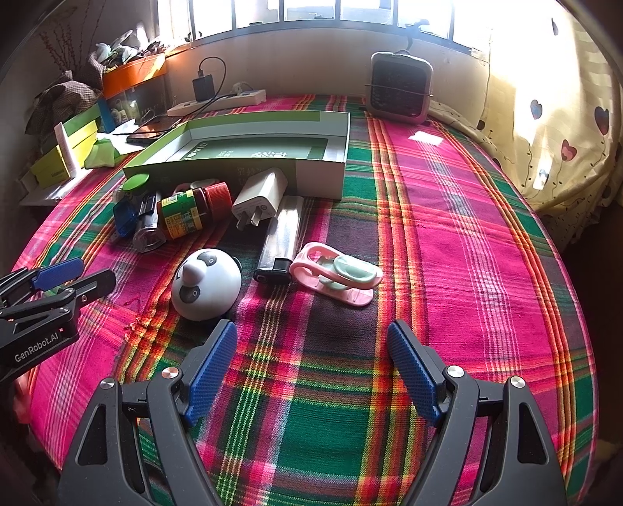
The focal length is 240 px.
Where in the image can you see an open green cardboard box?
(241, 165)

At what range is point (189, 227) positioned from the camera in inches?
6.15

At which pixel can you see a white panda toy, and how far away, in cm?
(206, 283), 11.9 cm

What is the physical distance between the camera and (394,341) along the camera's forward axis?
103mm

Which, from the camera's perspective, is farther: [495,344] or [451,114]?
[451,114]

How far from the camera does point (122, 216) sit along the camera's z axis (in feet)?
0.55

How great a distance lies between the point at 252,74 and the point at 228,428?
711mm

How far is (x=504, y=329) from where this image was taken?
113 mm

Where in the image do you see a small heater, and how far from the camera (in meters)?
(401,87), 0.308 meters

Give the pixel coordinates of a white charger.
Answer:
(259, 198)

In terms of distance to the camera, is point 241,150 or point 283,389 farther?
point 241,150

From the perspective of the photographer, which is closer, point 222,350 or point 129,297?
point 222,350

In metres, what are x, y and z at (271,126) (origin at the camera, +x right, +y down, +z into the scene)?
(-0.052, -0.182, 0.284)

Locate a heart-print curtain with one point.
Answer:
[557, 128]

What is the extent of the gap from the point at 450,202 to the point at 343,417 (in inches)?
7.95

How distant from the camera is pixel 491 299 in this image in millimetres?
128

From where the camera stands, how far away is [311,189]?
0.629 ft

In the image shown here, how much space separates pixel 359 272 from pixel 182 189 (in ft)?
0.54

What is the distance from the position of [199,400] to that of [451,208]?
232mm

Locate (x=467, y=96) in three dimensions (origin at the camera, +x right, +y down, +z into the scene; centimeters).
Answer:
(39.3, -41.3, 39.4)

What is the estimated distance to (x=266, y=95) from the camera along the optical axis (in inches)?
20.47

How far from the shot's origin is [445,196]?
0.20 m

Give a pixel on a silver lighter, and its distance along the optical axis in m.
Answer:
[282, 237], 0.153 m
